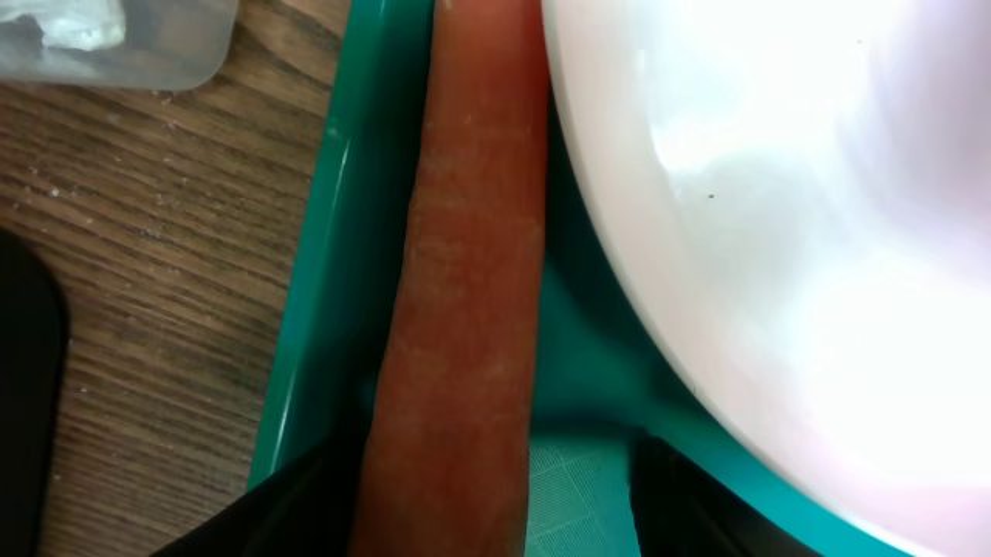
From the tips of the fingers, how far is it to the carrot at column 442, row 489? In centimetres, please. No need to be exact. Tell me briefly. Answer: Something like 3 centimeters.
